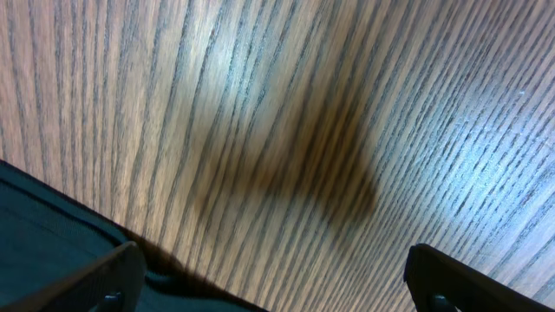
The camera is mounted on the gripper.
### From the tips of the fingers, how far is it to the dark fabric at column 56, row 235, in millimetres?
127

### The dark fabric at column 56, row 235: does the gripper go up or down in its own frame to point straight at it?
down

